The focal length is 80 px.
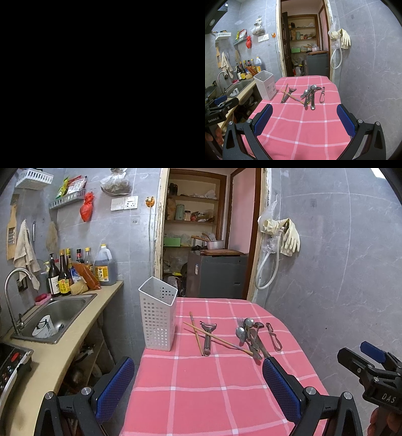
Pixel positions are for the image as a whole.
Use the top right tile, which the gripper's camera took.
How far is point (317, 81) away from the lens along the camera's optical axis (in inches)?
23.29

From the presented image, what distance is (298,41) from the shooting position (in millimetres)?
2020

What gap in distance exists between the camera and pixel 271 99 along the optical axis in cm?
45.3

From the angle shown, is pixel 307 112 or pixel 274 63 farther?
pixel 274 63

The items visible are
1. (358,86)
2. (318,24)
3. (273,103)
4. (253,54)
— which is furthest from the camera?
(318,24)

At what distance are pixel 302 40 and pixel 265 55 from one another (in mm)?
1498

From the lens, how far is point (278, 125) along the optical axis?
267 millimetres

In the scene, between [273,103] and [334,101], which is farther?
[273,103]

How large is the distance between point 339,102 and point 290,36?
7.086 feet

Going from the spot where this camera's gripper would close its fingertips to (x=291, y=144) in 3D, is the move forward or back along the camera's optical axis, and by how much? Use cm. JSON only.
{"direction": "forward", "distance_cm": 6.4}

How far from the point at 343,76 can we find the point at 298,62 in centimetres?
154.0

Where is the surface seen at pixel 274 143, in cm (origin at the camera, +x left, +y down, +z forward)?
(10.1, 21.3, 19.0)

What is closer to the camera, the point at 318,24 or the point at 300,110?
the point at 300,110

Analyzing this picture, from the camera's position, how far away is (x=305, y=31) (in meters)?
1.897

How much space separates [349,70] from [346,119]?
88.2 centimetres

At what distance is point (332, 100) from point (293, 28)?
222.4 centimetres

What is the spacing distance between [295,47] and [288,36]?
44.3 centimetres

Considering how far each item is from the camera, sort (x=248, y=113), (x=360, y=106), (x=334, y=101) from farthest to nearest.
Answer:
(x=248, y=113) → (x=360, y=106) → (x=334, y=101)

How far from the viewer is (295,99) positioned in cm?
43.2

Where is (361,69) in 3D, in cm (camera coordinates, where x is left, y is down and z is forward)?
(-54.5, -12.9, 56.3)

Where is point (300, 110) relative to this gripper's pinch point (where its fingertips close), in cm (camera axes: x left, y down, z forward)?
(1.9, 9.7, 22.1)

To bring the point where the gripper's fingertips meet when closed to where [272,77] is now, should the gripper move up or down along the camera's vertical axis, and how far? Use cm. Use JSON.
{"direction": "up", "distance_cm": 7.4}

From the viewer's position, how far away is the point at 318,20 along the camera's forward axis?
1586mm

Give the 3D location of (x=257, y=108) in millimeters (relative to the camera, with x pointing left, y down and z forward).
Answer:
(271, 152, 367)

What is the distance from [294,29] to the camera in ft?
5.983

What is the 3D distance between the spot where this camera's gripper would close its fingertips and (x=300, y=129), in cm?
19.1

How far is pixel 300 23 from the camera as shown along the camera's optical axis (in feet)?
5.764
